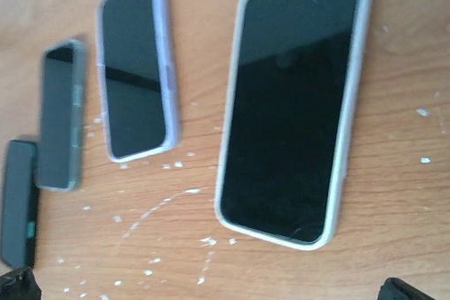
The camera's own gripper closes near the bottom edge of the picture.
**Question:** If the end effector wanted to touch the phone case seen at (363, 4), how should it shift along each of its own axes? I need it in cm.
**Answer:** right: 7.7, then up: 6.5, then forward: 12.3

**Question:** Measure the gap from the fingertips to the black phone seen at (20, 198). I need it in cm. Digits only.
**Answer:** 36.7

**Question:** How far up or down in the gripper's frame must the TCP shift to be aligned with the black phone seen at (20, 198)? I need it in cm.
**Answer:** down: 14.1

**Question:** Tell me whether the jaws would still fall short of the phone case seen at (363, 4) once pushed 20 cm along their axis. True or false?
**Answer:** False.

